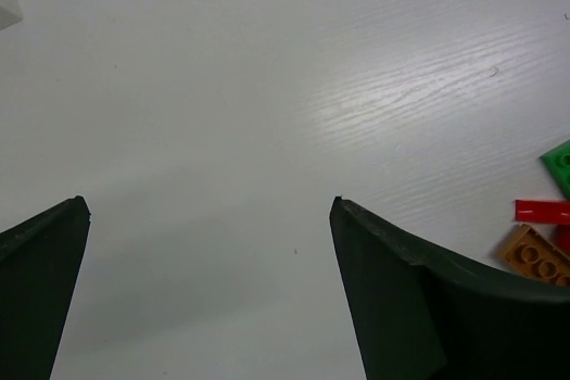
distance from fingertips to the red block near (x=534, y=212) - 28.7 cm.
